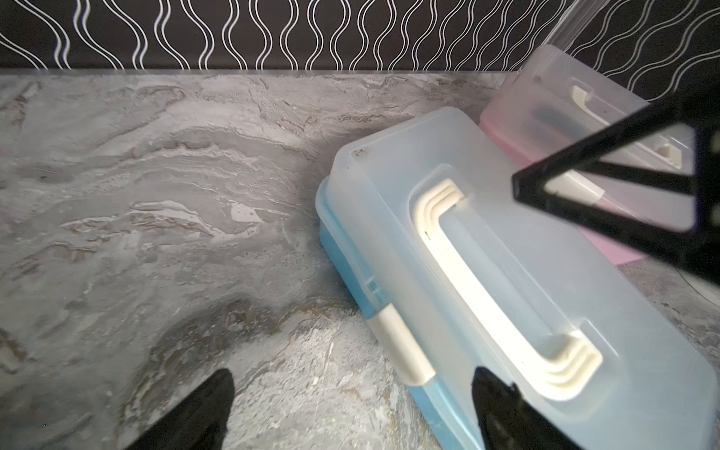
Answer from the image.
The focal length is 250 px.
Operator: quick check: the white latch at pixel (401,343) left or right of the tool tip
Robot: The side of the gripper that the white latch at pixel (401,343) is on is the right.
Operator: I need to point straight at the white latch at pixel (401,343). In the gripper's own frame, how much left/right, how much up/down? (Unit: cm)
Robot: The in-plane displacement from the gripper axis to the white latch at pixel (401,343) amounts to 3.0 centimetres right and 6.0 centimetres down.
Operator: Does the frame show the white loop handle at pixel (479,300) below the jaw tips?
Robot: No.
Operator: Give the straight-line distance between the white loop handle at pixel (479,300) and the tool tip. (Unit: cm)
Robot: The white loop handle at pixel (479,300) sits 8.7 centimetres from the gripper's fingertips.
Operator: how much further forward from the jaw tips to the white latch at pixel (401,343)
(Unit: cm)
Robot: The remaining forward travel before the fingers are even with the white latch at pixel (401,343) is 5.2 centimetres.
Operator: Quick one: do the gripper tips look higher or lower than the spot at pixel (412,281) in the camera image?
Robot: The gripper tips are lower in the camera image.
